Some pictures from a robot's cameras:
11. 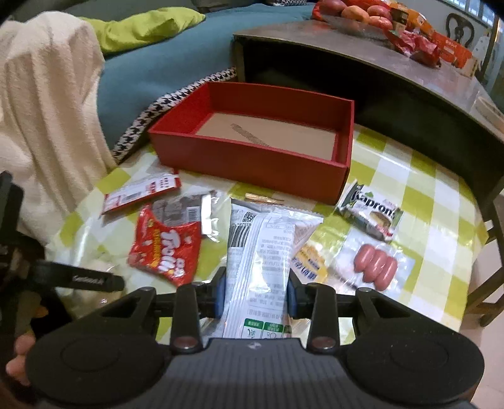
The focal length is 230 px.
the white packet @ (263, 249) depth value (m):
0.13
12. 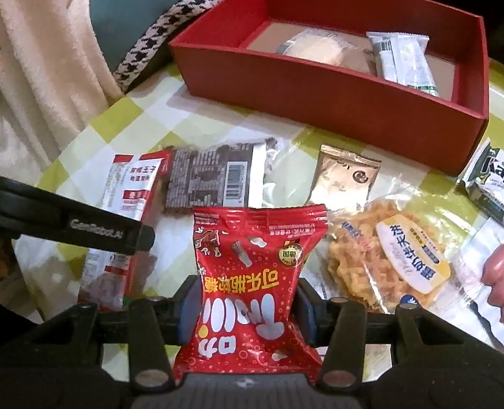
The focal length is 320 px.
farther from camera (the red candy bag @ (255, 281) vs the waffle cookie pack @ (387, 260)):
waffle cookie pack
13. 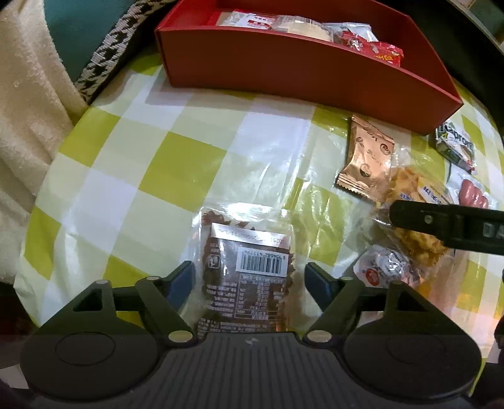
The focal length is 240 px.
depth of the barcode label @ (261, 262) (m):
0.14
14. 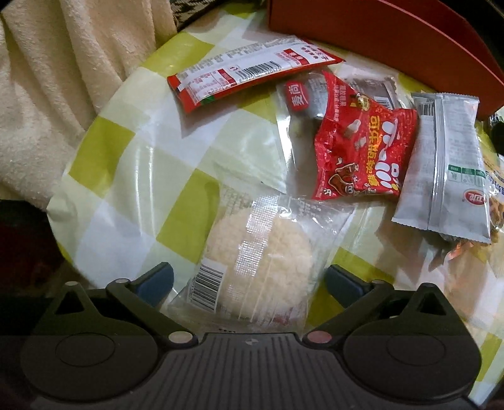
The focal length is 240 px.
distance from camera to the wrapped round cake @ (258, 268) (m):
0.11
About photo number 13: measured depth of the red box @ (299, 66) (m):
0.16
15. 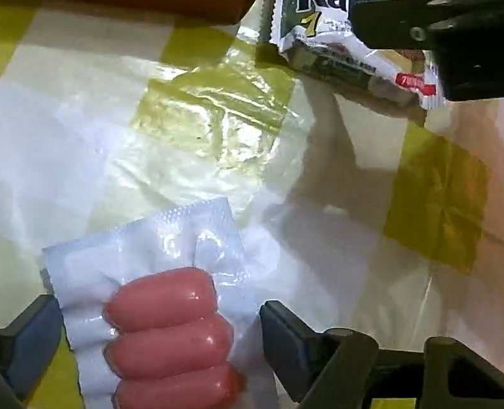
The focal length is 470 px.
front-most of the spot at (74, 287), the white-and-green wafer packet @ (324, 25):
spot at (74, 287)
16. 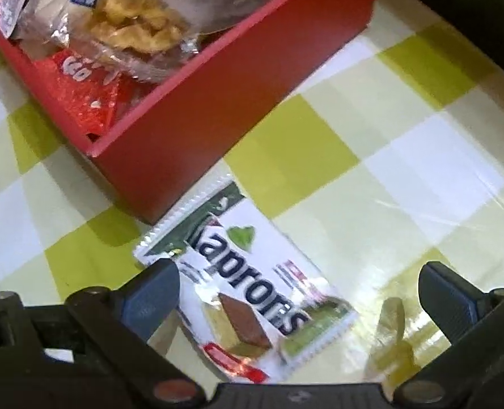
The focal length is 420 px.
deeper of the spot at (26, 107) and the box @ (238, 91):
spot at (26, 107)
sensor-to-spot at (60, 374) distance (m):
0.06
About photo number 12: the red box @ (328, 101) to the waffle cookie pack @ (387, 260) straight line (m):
0.14
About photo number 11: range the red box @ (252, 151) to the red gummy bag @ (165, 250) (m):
0.16
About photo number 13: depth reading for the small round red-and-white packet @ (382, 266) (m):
0.16
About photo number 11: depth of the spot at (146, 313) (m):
0.07
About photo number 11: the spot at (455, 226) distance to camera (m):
0.26
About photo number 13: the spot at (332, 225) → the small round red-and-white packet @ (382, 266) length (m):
0.05
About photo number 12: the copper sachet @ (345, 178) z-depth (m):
0.24
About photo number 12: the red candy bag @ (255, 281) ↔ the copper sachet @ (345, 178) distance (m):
0.14
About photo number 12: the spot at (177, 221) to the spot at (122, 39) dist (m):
0.21
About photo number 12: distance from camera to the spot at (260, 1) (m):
0.36
